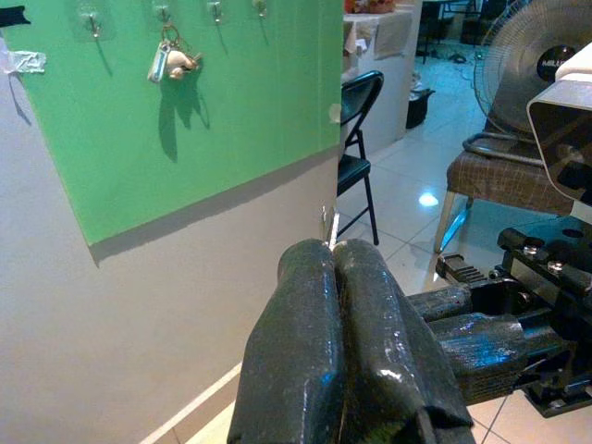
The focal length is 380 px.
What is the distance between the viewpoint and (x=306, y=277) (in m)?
0.074

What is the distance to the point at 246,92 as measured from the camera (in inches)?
25.69

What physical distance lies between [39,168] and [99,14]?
20.5 cm

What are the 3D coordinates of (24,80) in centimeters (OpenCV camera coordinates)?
(-31.2, -16.5, 42.6)

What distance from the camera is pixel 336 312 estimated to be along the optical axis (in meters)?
0.067

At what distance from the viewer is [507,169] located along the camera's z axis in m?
1.132

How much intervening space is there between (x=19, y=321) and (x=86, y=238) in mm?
143

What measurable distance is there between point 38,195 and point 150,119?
0.178 meters

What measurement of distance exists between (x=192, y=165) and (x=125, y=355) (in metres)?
0.370

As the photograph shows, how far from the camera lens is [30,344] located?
1.804 ft

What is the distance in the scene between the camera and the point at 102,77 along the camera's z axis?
1.581 ft

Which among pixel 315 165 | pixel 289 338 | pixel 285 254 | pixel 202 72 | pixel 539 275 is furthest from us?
pixel 315 165

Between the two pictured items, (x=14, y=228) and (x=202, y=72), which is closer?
(x=14, y=228)

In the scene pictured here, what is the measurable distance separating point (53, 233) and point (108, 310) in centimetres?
17.2

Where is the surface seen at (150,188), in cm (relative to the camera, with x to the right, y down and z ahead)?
(-23.2, -5.6, 59.0)

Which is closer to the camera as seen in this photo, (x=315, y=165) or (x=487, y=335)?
(x=487, y=335)

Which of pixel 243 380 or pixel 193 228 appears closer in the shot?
pixel 243 380

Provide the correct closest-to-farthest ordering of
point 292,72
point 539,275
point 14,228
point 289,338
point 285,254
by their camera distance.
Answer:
point 289,338 → point 285,254 → point 539,275 → point 14,228 → point 292,72

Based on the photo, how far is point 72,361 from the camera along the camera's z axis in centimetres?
60.9

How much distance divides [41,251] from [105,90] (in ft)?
0.773

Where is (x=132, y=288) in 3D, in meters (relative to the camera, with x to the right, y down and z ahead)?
(-0.283, 0.110, 0.642)

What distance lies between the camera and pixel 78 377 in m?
0.628

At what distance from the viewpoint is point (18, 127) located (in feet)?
1.438
